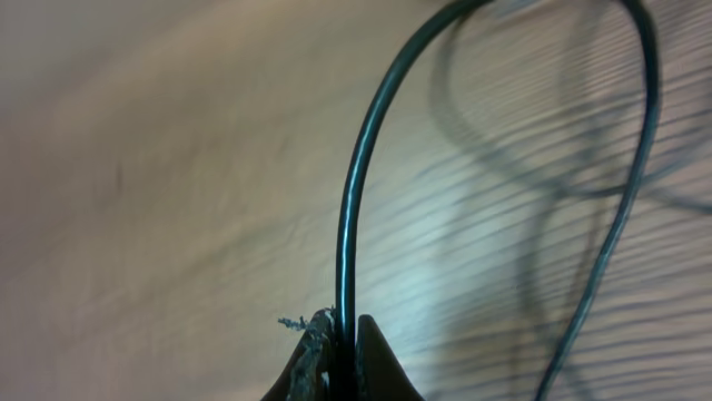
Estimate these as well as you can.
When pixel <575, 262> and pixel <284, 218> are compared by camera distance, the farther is pixel <284, 218>.
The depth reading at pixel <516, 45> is 10.9 inches.
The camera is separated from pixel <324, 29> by 13.3 inches.
